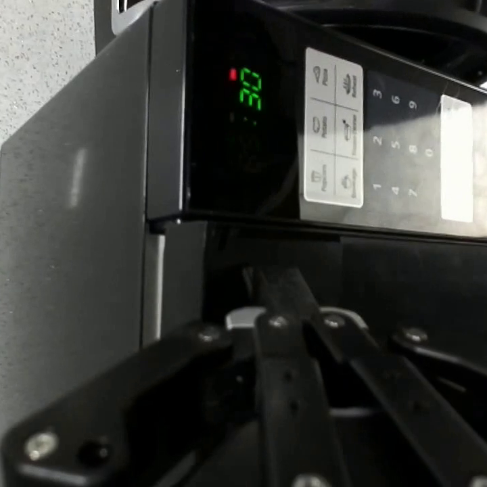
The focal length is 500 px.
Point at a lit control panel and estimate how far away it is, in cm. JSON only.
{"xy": [357, 136], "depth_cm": 22.9}
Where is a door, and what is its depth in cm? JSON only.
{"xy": [430, 290], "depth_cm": 24.7}
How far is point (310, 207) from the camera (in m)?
0.213
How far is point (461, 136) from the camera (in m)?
0.269
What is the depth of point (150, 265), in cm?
20.6
